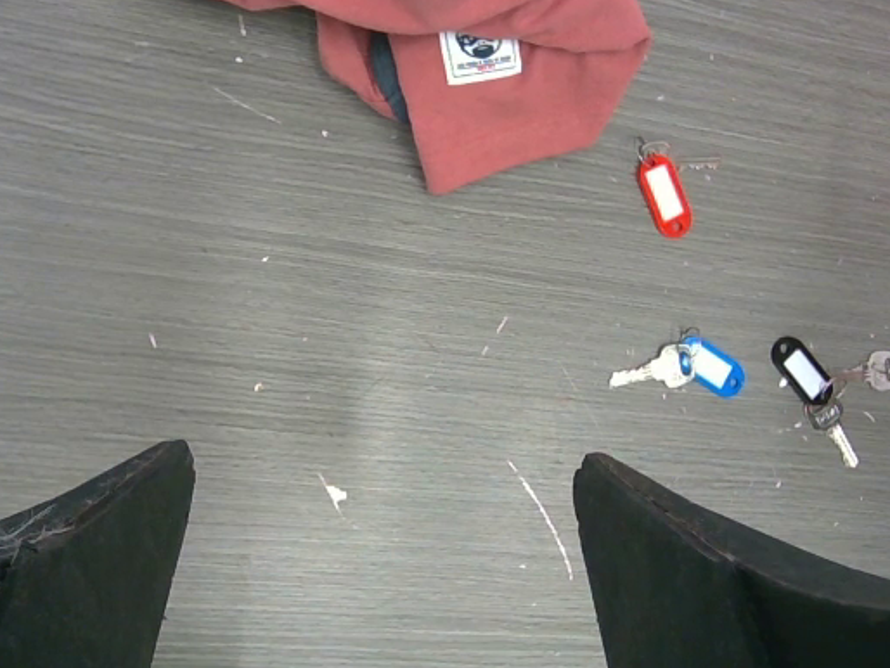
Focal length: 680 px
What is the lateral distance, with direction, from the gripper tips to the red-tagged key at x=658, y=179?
153 millimeters to the right
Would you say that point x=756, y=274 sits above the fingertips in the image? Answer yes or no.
yes
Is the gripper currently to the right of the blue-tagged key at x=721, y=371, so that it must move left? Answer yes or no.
no
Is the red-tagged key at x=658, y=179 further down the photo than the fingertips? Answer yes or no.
no
